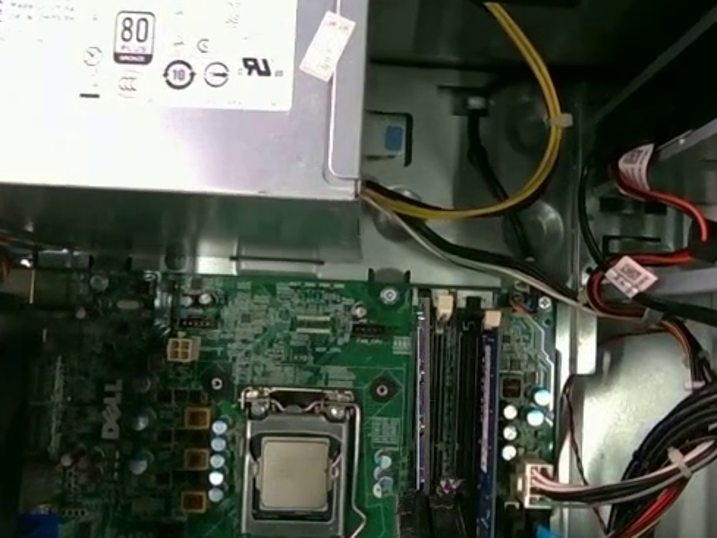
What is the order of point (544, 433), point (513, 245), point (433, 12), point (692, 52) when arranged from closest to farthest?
point (692, 52), point (433, 12), point (544, 433), point (513, 245)

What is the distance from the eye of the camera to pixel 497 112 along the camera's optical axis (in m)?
0.29

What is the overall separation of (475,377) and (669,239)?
0.12 m

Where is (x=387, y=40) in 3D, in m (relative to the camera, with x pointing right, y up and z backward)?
(0.014, 0.103, -0.265)

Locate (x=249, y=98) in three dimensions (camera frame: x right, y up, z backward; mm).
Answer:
(-24, 38, -133)

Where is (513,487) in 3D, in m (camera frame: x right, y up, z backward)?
(0.069, -0.097, -0.251)

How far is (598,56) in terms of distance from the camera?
26.0 cm

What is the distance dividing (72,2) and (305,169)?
0.212ft

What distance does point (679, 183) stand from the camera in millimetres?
244

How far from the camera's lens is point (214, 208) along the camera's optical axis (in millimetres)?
151

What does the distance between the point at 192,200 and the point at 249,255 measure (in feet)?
0.44

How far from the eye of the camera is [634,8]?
21.5cm

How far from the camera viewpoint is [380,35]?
0.26 metres

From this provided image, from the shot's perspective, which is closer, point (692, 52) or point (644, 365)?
point (692, 52)

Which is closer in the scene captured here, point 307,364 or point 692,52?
point 692,52

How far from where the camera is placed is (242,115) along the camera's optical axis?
13.3cm

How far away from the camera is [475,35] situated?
0.25 m

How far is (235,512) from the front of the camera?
26.3cm

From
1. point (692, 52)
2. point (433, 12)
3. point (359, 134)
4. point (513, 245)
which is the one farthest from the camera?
point (513, 245)

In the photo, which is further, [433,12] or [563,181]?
[563,181]

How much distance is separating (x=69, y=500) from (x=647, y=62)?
13.02 inches

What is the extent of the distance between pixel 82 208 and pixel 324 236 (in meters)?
0.07

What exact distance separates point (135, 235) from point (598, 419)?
8.99 inches
